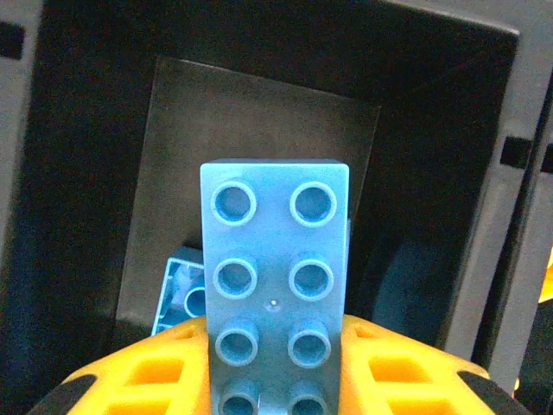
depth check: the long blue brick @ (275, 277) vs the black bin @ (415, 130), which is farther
the black bin
